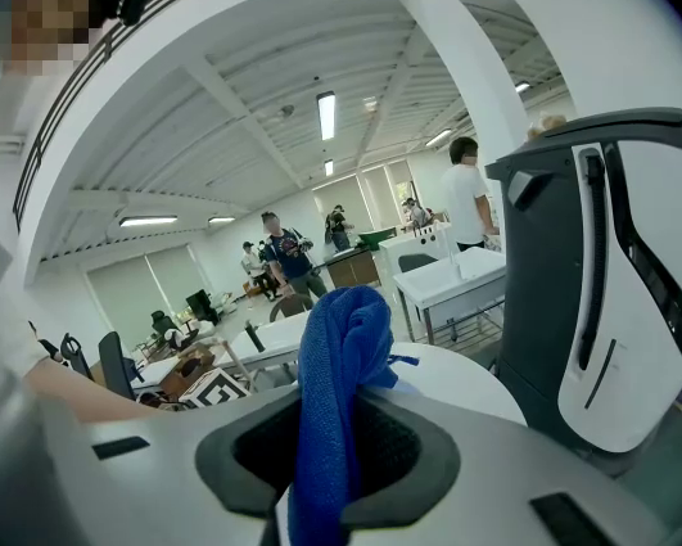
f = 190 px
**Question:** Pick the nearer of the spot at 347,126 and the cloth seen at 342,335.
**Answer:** The cloth seen at 342,335

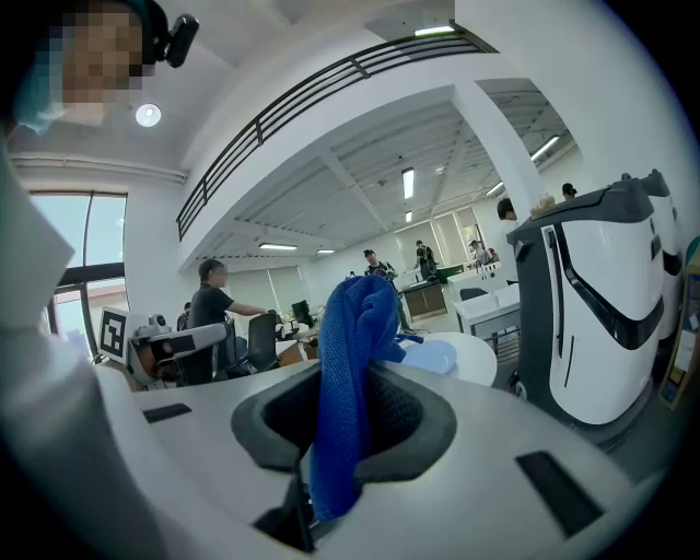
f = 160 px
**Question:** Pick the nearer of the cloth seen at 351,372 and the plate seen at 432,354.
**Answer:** The cloth

